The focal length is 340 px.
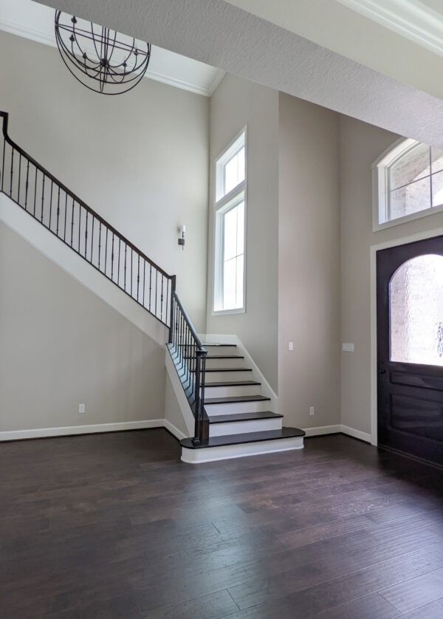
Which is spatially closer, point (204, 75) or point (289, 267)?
point (289, 267)

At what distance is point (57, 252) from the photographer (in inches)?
177

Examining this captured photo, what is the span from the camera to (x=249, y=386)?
15.1 ft

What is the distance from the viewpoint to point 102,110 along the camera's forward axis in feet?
19.9

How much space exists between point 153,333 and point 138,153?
11.7 feet

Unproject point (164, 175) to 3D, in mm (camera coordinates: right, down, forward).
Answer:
(-1100, -2576, 6461)

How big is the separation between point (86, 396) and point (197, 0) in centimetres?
439

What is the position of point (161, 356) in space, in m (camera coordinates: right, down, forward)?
(-0.90, 0.70, 5.00)

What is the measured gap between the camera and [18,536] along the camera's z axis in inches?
87.8

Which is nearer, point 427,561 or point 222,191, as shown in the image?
point 427,561

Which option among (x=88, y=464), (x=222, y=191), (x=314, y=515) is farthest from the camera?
(x=222, y=191)

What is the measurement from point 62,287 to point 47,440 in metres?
1.97

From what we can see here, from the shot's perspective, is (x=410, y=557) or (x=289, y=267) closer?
(x=410, y=557)

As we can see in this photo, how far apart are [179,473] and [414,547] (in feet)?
6.53

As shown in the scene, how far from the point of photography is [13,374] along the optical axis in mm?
4258

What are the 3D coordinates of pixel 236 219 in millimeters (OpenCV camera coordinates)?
(275, -1645, 6113)

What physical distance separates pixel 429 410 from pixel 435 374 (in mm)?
406

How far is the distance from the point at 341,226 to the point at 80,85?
523cm

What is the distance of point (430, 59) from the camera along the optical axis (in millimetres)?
2143

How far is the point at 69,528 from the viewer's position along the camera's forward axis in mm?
2332

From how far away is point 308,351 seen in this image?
180 inches

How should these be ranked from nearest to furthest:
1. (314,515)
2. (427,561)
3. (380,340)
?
(427,561) → (314,515) → (380,340)

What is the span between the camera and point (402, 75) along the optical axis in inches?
80.2
